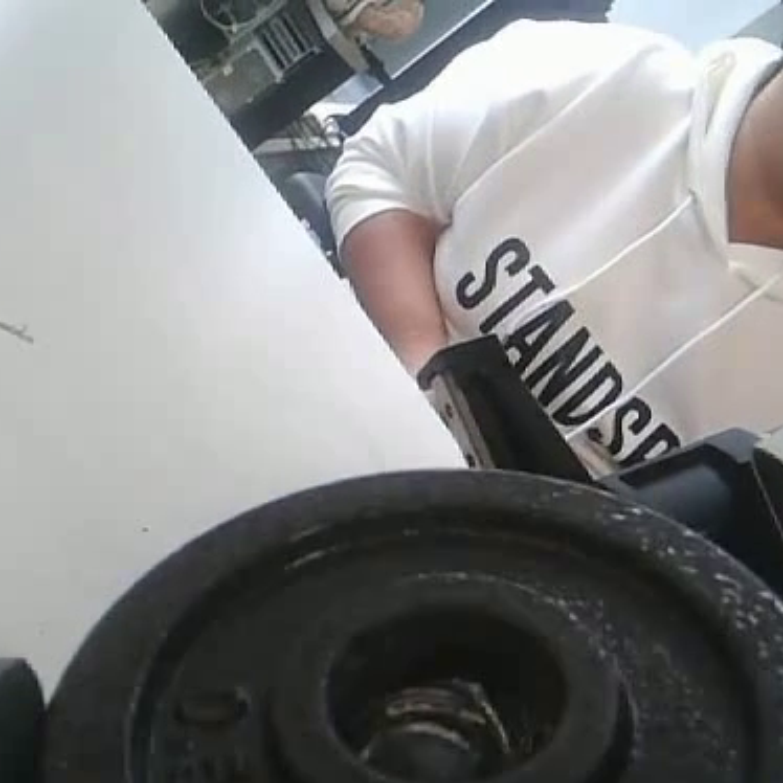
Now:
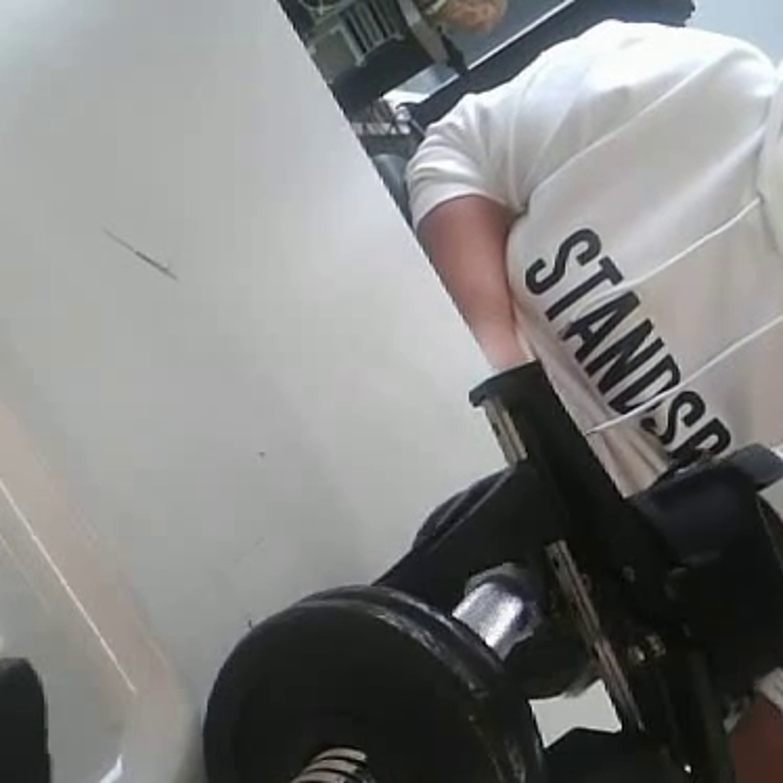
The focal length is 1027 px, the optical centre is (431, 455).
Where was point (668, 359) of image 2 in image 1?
[609, 366]
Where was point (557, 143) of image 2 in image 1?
[476, 151]
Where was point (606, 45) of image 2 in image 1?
[517, 46]
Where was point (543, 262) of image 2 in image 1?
[472, 275]
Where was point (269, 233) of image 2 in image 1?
[152, 277]
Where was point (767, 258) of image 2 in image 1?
[704, 257]
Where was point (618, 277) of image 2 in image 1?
[550, 286]
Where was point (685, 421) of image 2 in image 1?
[632, 429]
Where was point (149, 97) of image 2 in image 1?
out of view
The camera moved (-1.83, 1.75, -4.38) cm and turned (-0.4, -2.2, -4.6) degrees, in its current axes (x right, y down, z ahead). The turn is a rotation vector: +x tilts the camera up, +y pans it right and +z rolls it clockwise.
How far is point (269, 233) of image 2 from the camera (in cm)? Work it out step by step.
Same point in image 1: (152, 277)
Lens distortion: small
With the camera's turn undone = (152, 277) rotated by (0.4, 2.2, 4.6) degrees = (209, 251)
Parallax in x = 209 − 269 = -60 px
Pixels from centre = 209 − 431 = -222 px
Depth = (focal length × move right − pixels from centre × move ahead) / parallax = (1027 × (-1.83) − (-222) × (-4.38)) / (-60) = (-1879.41 − 972.36) / (-60) = -2851.77 / (-60) = 47.5 cm
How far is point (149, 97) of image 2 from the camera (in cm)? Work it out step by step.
Same point in image 1: out of view, so can't triangulate
Depth ≈ 44.4 cm
